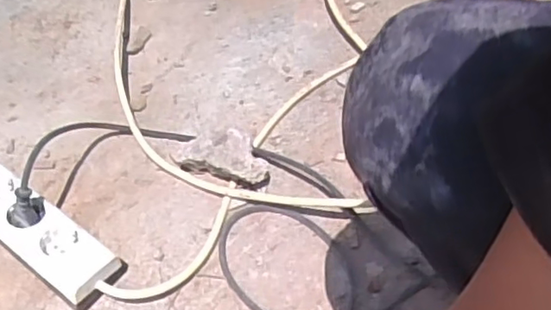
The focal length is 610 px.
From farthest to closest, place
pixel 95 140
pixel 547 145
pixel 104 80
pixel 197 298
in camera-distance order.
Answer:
pixel 104 80 → pixel 95 140 → pixel 197 298 → pixel 547 145

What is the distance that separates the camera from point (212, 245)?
621mm

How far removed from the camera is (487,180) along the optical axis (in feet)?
0.797

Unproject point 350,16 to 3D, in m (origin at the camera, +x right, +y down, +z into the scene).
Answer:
(0.101, -0.189, 0.834)

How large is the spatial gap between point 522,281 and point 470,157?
0.056 metres

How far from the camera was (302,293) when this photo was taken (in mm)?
591

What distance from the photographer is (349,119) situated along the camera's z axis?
0.923ft

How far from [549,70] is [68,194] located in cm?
55.3

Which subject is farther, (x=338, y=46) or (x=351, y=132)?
(x=338, y=46)

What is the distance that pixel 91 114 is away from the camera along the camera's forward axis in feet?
2.407

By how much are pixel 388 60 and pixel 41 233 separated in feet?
1.444

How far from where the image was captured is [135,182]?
673mm

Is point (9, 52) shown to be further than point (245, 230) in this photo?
Yes

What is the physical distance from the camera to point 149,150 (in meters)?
0.696

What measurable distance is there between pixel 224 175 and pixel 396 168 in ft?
1.378

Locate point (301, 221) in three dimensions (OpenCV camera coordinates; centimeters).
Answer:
(2.7, 7.0, 64.2)

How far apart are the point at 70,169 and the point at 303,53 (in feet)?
1.078

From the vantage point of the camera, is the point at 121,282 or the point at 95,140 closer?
the point at 121,282

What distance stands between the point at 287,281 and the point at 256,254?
0.042 metres

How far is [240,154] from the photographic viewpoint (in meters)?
0.642

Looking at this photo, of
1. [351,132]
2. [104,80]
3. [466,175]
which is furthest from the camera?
[104,80]

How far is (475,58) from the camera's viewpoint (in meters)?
0.243

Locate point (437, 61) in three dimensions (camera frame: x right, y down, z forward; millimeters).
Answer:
(65, -37, 248)
